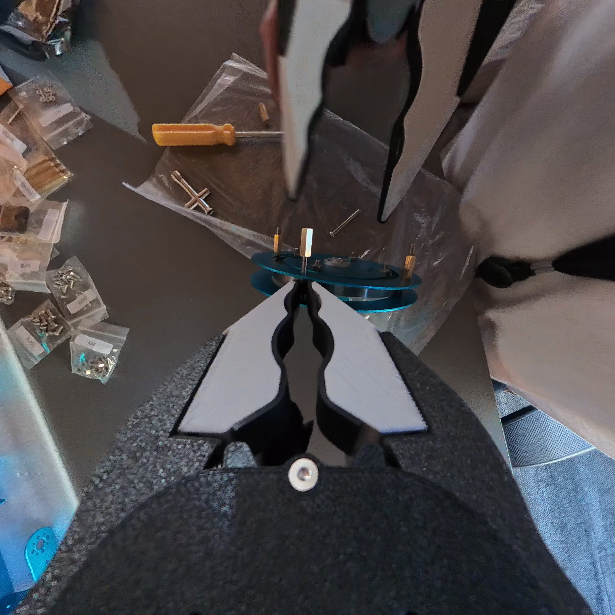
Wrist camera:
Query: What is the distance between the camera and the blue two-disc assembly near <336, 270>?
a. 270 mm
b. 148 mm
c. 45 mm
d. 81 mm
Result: b
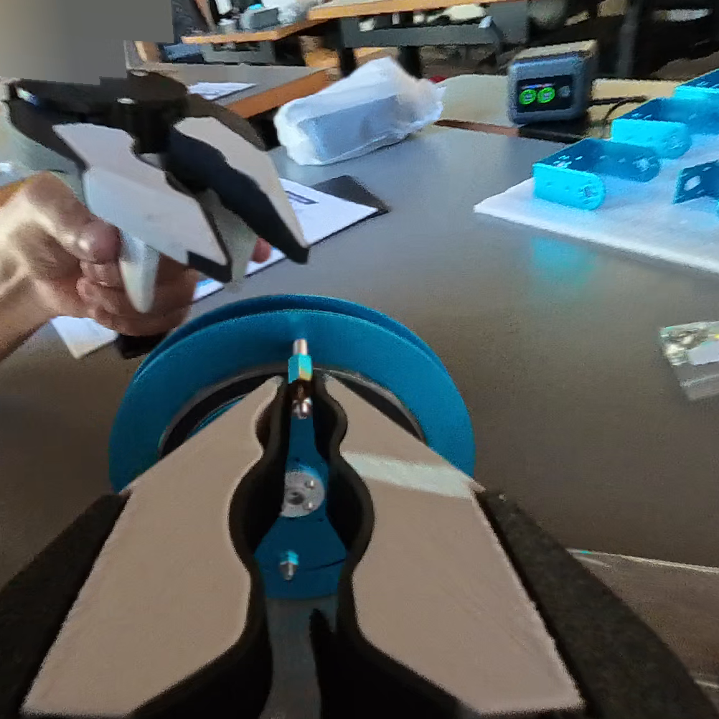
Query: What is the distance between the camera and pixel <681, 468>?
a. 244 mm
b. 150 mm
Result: a
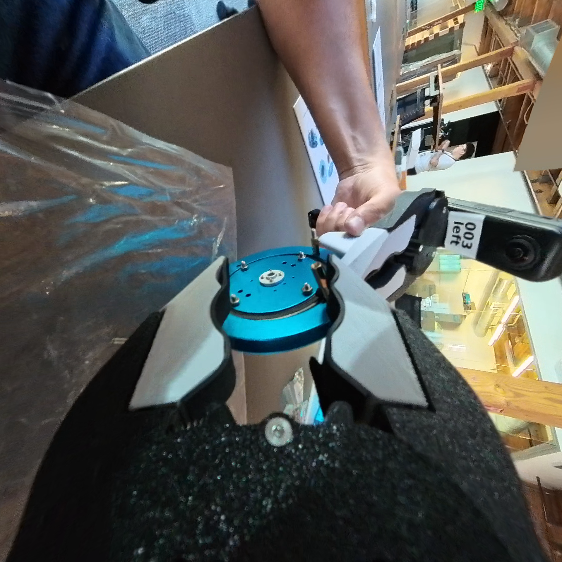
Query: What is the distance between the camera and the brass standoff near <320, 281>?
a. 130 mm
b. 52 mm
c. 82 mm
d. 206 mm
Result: a
